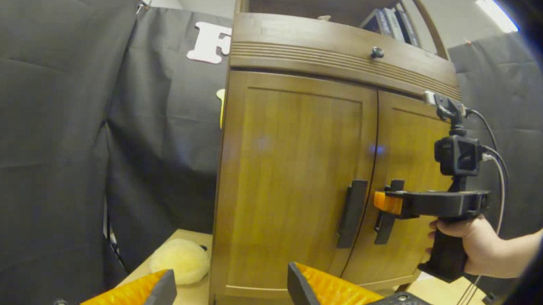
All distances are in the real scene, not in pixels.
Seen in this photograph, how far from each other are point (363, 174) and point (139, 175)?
906 mm

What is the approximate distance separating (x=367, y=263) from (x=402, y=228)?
12.6cm

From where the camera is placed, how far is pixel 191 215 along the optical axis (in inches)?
38.00

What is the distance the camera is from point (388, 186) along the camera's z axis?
0.412 metres

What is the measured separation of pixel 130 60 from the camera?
2.701ft

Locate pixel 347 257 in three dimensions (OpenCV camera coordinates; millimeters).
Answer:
(188, 267, 440)

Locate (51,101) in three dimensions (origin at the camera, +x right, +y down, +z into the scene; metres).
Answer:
(-0.741, -0.221, 0.456)

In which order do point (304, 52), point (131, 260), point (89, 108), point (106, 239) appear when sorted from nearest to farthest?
point (304, 52)
point (89, 108)
point (106, 239)
point (131, 260)

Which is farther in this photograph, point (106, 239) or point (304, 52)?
point (106, 239)

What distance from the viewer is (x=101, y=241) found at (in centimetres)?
67.3

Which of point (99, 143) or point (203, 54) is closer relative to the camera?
point (99, 143)

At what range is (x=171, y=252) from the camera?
0.529m

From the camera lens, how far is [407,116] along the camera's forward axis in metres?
0.409

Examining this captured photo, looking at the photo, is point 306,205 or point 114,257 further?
point 114,257

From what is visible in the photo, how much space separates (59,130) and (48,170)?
172 millimetres

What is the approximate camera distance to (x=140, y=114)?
0.826 meters

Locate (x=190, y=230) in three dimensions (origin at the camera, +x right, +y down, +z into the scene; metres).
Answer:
(-0.390, 0.441, 0.979)

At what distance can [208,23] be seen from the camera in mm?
1097

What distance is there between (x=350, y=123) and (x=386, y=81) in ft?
0.484

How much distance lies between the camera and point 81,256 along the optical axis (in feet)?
1.778

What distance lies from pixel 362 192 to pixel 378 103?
0.200 metres

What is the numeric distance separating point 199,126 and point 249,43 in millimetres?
644

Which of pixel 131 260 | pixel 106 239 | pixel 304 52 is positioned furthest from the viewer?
pixel 131 260
